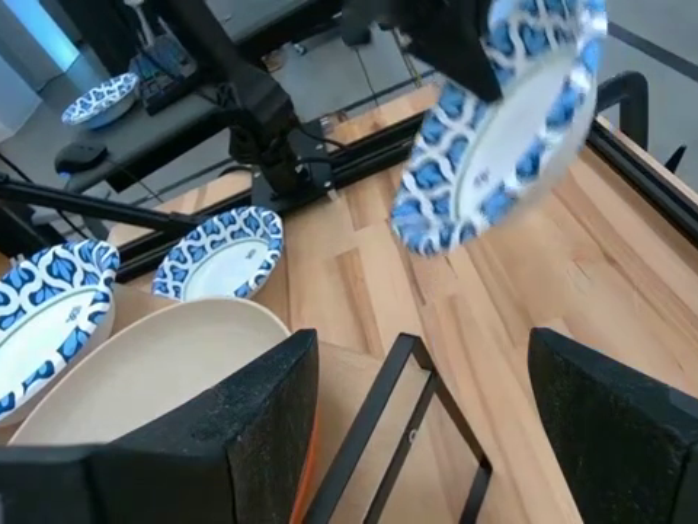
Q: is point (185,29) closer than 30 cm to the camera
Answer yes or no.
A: No
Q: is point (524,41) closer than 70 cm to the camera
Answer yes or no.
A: Yes
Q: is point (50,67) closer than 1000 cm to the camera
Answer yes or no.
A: Yes
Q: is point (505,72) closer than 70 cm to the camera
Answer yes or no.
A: Yes
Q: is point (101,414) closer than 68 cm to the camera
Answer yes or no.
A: Yes
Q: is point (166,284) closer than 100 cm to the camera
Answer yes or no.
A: Yes
